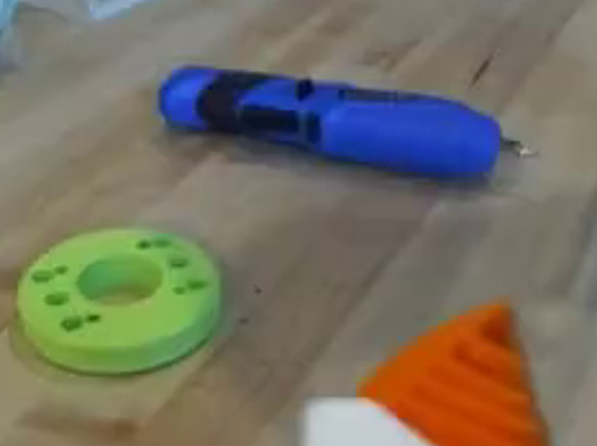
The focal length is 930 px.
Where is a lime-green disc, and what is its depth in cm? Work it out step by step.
Position in the image: (121, 288)
Edges: (19, 301), (219, 301)
Size in pixels = 219 − 19 = 200 px
Actual size ≈ 8.7 cm
Depth = focal length × actual size / size in pixels = 930 × 8.7 / 200 = 40.5 cm
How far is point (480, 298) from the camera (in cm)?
46.8
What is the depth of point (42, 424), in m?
0.380
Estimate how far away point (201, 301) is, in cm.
42.0
